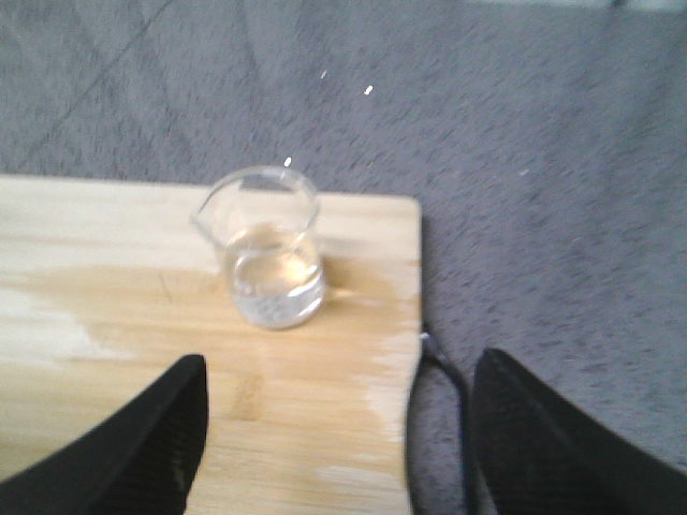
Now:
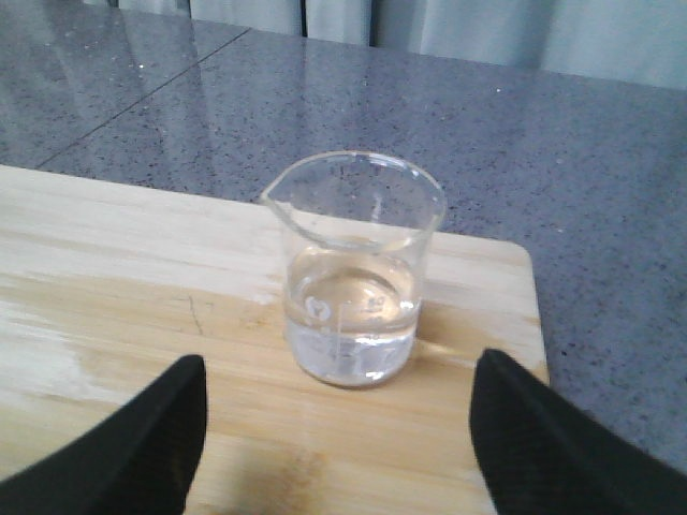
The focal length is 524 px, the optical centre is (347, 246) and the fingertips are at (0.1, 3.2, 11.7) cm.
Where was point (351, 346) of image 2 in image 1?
[274, 304]
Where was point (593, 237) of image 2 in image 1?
[481, 177]
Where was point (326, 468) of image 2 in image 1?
[264, 384]
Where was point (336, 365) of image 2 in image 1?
[265, 317]
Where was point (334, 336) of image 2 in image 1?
[259, 301]
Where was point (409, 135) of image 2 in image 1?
[336, 91]
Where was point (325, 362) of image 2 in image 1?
[257, 316]
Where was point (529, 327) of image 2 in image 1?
[411, 268]
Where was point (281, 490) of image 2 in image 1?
[235, 402]
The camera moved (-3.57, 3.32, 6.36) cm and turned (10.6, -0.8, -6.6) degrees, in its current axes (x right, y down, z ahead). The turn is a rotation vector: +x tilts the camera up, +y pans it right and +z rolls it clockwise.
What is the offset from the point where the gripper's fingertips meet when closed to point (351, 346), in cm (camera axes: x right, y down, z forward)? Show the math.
Same point in image 1: (274, 304)
Lens distortion: small
Corrected for the turn = (274, 304) rotated by (-10.6, 0.8, 6.6) degrees = (267, 396)
Shift in x = 267 − 351 = -84 px
Pixels from centre = 267 − 347 = -80 px
Depth = (focal length × move right − pixels from centre × move ahead) ÷ shift = (524 × (-3.57) − (-80) × 6.36) ÷ (-84) = (-1870.68 − (-508.8)) ÷ (-84) = -1361.88 ÷ (-84) = 16.2 cm
Right of the camera = (x − centre x) × depth ÷ focal length = (351 − 347) × 16.2 ÷ 524 = 0.1 cm
Down from the camera = (y − centre y) × depth ÷ focal length = (346 − 246) × 16.2 ÷ 524 = 3.1 cm
From the fingertips = (right, down, depth) − fingertips = (0.1, 3.1, 16.2) − (0.1, 3.2, 11.7) = (0.0, -0.1, 4.5) cm
Between the fingers? no
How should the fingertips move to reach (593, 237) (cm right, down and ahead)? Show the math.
Same point in image 1: (481, 177)
Lens distortion: small
Corrected for the turn = (481, 177) rotated by (-10.6, 0.8, 6.6) degrees = (490, 290)
Shift in x = 490 − 593 = -103 px
Pixels from centre = 490 − 347 = 143 px
Depth = (focal length × move right − pixels from centre × move ahead) ÷ shift = (524 × (-3.57) − 143 × 6.36) ÷ (-103) = (-1870.68 − 909.48) ÷ (-103) = -2780.16 ÷ (-103) = 27.0 cm
Right of the camera ≈ 12.5 cm
Down from the camera ≈ -0.4 cm
From the fingertips = (right, down, depth) − fingertips = (12.5, -0.4, 27.0) − (0.1, 3.2, 11.7) = (12.4, -3.6, 15.3) cm
Between the fingers? no
